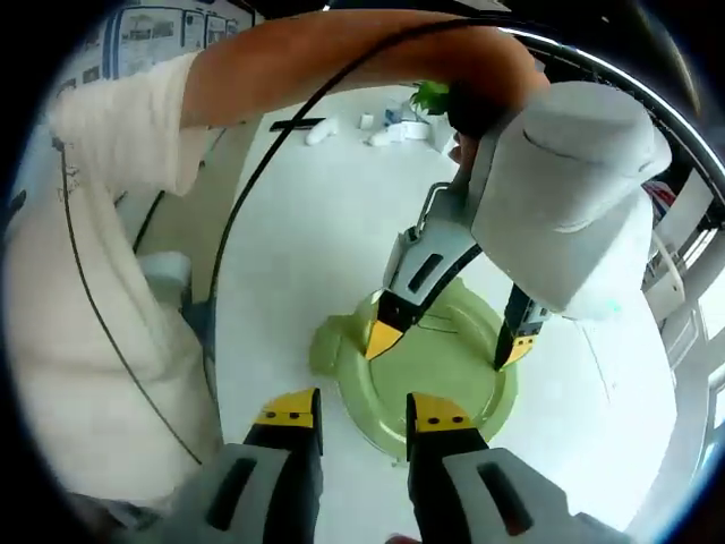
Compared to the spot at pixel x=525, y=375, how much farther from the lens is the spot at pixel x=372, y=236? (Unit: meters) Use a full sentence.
With the spot at pixel x=525, y=375 set to zero depth, the spot at pixel x=372, y=236 sits at 0.097 m.
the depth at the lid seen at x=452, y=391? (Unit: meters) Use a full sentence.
Relative to the camera, the lid seen at x=452, y=391 sits at a depth of 0.174 m.
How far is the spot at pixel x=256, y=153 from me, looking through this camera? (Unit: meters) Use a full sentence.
As far as I can tell, the spot at pixel x=256, y=153 is 0.470 m from the camera.
